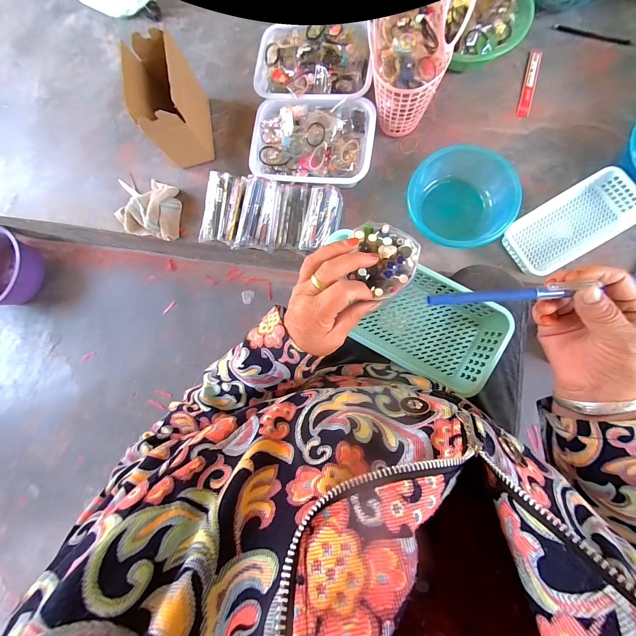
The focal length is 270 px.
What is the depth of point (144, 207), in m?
0.706
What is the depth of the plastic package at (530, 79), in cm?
66.1
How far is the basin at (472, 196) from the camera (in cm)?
62.8
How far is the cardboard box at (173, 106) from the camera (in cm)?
67.1
